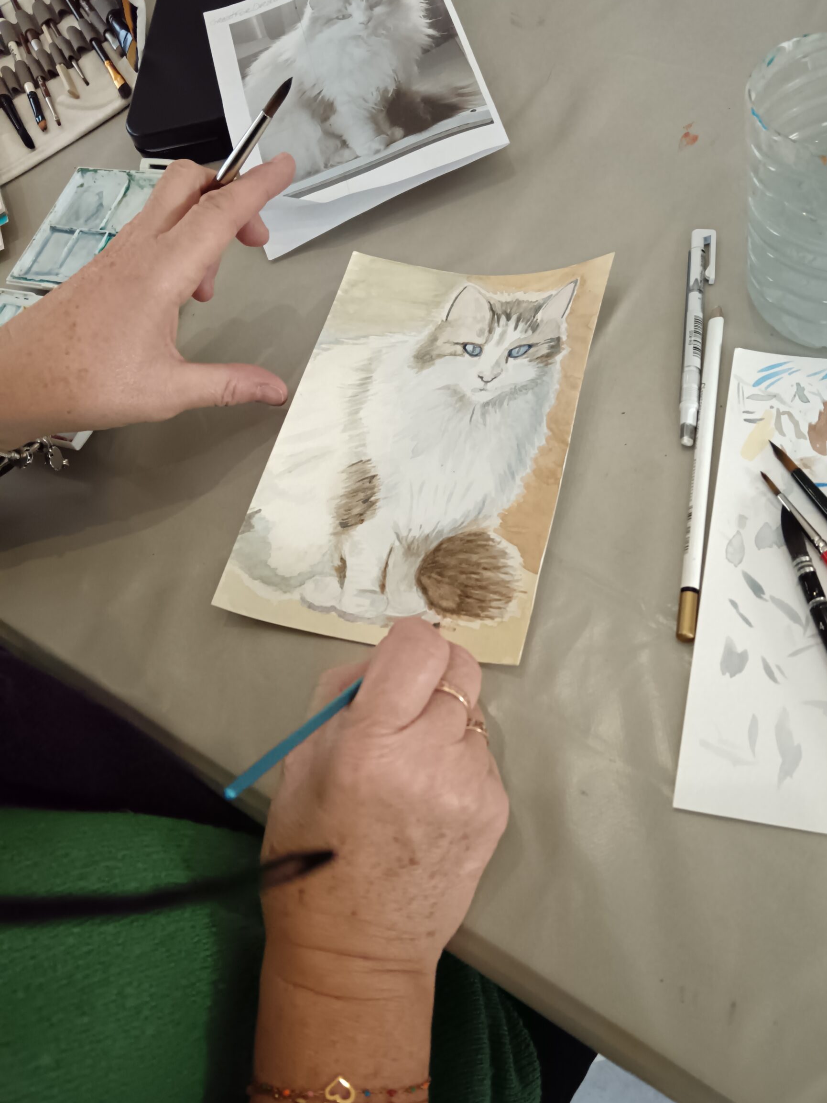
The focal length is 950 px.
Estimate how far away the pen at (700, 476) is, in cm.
41.8
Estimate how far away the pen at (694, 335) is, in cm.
44.5
